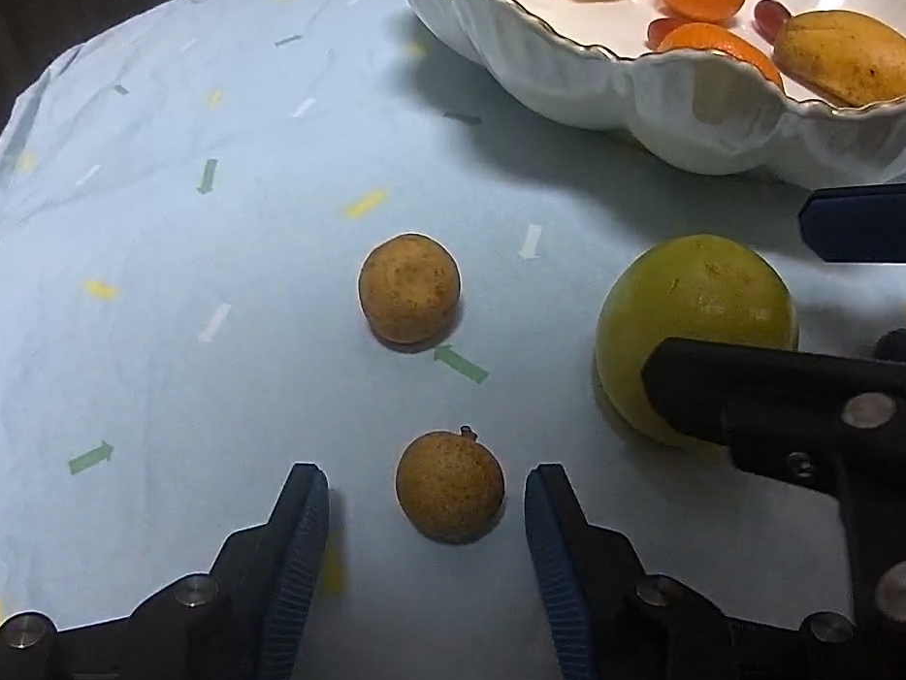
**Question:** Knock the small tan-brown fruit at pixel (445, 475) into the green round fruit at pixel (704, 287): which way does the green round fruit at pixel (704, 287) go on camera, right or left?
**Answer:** right

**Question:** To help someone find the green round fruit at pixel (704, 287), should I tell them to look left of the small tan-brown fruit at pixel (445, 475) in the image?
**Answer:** no

